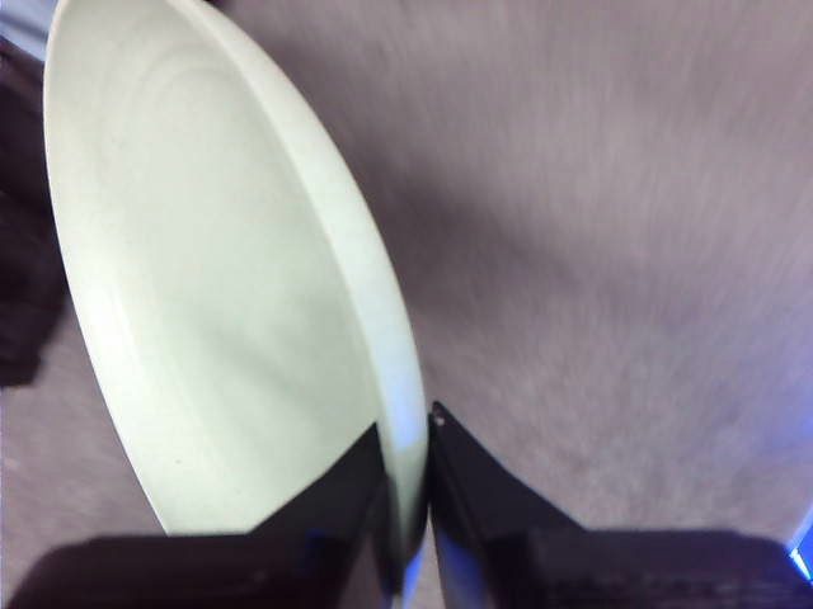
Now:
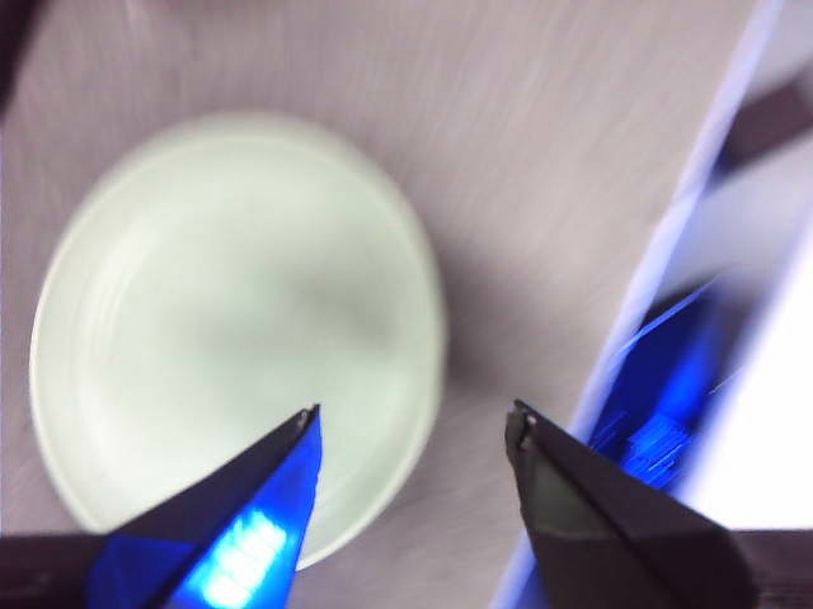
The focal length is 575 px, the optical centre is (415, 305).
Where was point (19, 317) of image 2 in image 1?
hidden
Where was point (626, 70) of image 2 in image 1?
out of view
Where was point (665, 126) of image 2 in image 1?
out of view
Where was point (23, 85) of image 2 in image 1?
hidden
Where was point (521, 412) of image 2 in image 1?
on the gripper
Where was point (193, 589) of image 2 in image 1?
on the gripper
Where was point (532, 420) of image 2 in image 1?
on the gripper
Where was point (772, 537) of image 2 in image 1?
on the gripper
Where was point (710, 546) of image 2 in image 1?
on the gripper
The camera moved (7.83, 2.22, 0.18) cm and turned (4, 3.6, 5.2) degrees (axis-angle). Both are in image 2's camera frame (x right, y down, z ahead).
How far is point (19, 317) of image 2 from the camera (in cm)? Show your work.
In image 1: hidden, so can't triangulate
Depth by eye ≈ 33.3 cm
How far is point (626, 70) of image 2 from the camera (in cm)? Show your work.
In image 1: out of view, so can't triangulate
Depth by eye ≈ 24.1 cm
